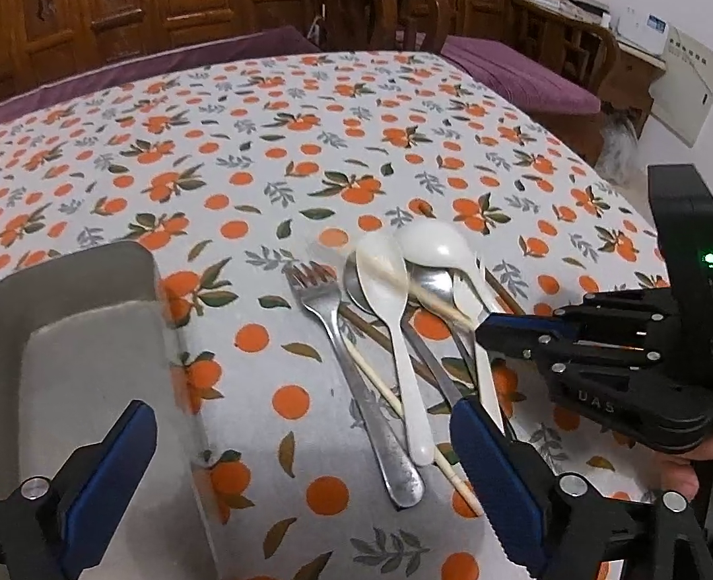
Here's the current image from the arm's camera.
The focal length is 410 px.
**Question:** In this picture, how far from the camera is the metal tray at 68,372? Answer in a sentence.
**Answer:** Its depth is about 201 millimetres.

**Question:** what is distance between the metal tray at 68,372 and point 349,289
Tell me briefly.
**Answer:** 191 millimetres or so.

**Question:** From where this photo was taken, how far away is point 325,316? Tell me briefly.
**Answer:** About 248 millimetres.

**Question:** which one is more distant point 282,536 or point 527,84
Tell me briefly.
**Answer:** point 527,84

